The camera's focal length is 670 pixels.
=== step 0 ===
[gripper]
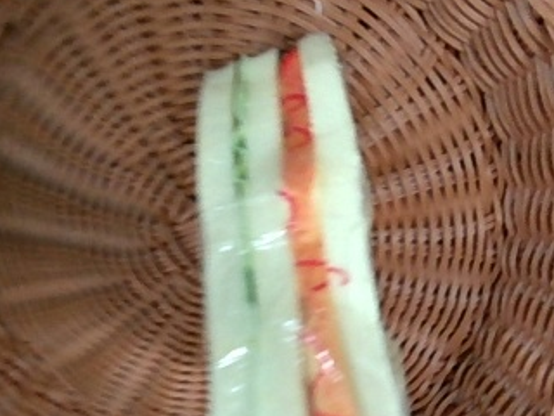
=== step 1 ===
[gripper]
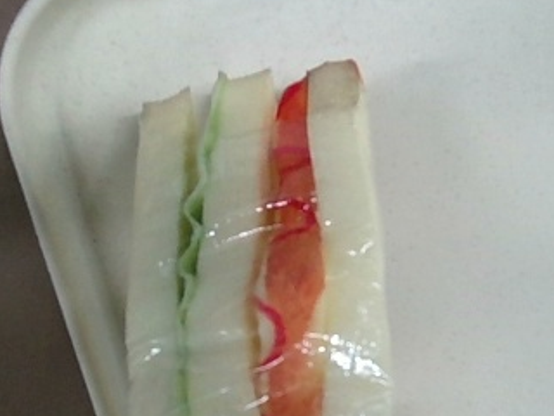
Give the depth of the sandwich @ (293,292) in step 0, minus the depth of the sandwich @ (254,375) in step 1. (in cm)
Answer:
7.5 centimetres.
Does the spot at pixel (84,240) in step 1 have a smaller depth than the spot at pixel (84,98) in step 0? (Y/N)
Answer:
Y.
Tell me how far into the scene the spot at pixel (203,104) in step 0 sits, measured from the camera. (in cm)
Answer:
About 23.4 centimetres.
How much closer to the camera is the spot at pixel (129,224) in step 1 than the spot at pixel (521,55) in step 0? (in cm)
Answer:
2.9 centimetres.
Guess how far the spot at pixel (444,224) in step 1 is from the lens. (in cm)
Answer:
About 19.2 centimetres.
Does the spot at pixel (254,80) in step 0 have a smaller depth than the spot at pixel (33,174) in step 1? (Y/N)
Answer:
N.
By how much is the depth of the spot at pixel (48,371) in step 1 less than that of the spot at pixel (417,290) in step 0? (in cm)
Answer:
7.0 centimetres.
